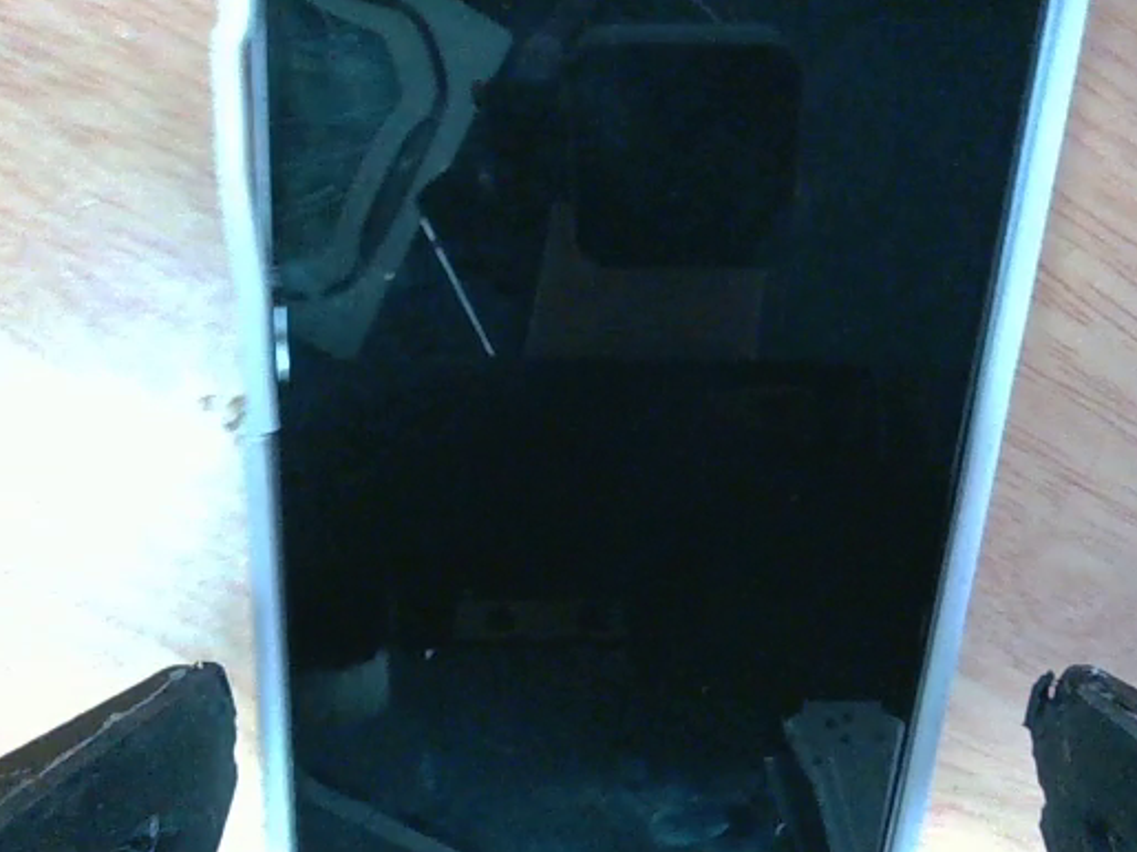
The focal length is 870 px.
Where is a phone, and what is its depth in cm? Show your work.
Location: (634, 193)
Endpoints: (248, 412), (1003, 412)
Apparent span = 1003 - 248 = 755 px
Actual span ~ 8.4 cm
Distance = focal length * actual span / apparent span = 870 * 8.4 / 755 = 9.7 cm
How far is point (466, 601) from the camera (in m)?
0.10
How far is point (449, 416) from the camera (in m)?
0.09
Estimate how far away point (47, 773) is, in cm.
6.7
